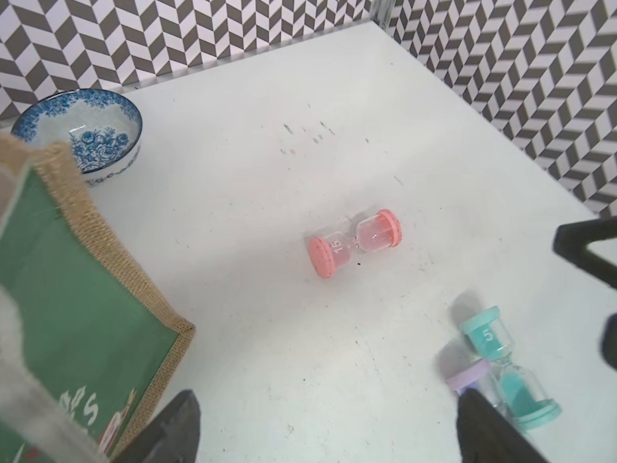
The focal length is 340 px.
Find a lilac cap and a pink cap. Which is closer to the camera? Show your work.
Lilac cap: at (477, 371), depth ≈ 31.5 cm
Pink cap: at (322, 258), depth ≈ 35.9 cm
Depths: 31.5 < 35.9
Answer: lilac cap
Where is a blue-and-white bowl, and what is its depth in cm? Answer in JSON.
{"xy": [95, 119], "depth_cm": 42.2}
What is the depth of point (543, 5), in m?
0.501
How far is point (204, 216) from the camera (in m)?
0.394
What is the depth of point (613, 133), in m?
0.489
